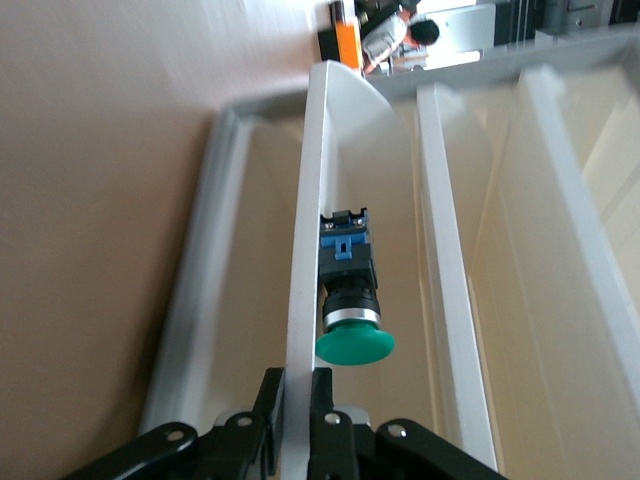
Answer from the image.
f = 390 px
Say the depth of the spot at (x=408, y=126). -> approx. 275 mm
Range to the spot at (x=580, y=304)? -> approx. 183 mm
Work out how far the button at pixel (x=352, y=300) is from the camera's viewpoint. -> approx. 179 mm
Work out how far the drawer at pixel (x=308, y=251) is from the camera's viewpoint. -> approx. 185 mm
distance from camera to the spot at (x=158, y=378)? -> approx. 187 mm
